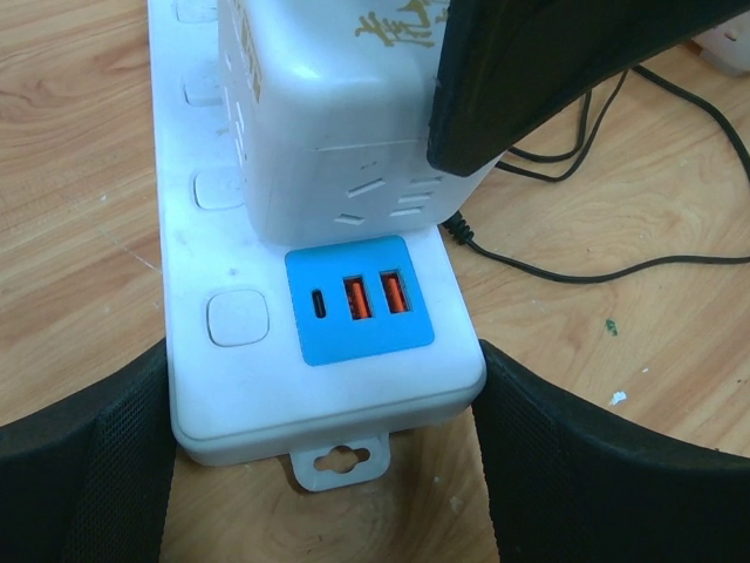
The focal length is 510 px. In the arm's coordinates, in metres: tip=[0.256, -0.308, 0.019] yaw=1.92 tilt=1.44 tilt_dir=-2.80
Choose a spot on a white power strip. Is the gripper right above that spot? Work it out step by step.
White power strip: pixel (261, 405)
Where the gripper would land: (335, 349)
Offset right in the image ≈ -0.018 m
Offset up in the image ≈ -0.025 m
Image right, in the arm's axes = (cos(yaw), sin(yaw)) = (cos(1.92), sin(1.92)) = (-0.342, 0.940)
Image up, in the arm's axes = (-sin(yaw), cos(yaw)) = (-0.940, -0.342)
Move = offset right · image right + offset up · image up = -0.018 · (-0.342, 0.940) + (-0.025) · (-0.940, -0.342) = (0.030, -0.008) m
Goal = tip + move = (0.256, -0.308) + (0.030, -0.008) = (0.286, -0.316) m
Length of the move = √(0.030² + (-0.008)²) = 0.031 m
Lined up (within 0.02 m)? 0.031 ≥ 0.02, so no
